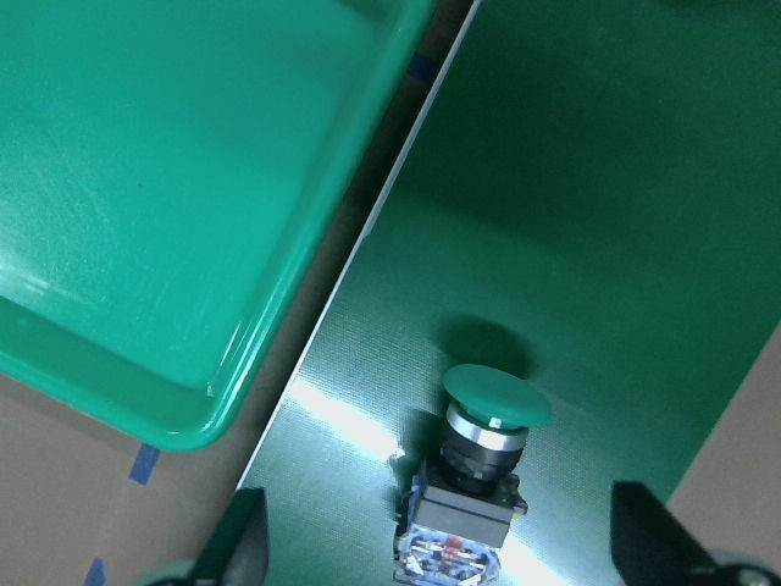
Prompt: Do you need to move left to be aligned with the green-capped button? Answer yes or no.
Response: no

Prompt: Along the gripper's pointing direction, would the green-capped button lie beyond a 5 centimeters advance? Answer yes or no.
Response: no

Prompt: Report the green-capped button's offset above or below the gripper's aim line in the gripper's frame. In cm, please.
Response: Move 1.8 centimeters up.

